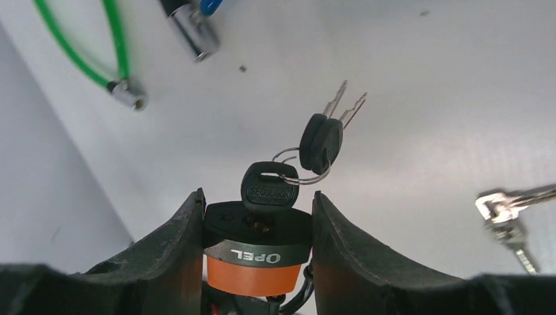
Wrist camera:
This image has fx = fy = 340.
How far does the camera sit from point (172, 64)? In millimeters, please. No need to be exact. Answer: around 334 mm
what is distance between point (82, 211) and point (172, 64)
In millimeters, please. No need to be exact. Answer: around 572 mm
What distance separates point (540, 263) from the camera? In millimeters, please. No need to be exact. Answer: around 207 mm
What is the distance between the camera and point (82, 211)? In millimeters, please. No need to be exact. Answer: around 747 mm
Taking depth into account, what's the distance between point (361, 294) and point (540, 263)? In millimeters, please. No need to be exact. Answer: around 198 mm
Point (422, 10) and point (215, 181): which one is nearer to the camera? Answer: point (422, 10)
Can you tell me which is farther away, point (329, 37) or point (361, 294)? Answer: point (329, 37)
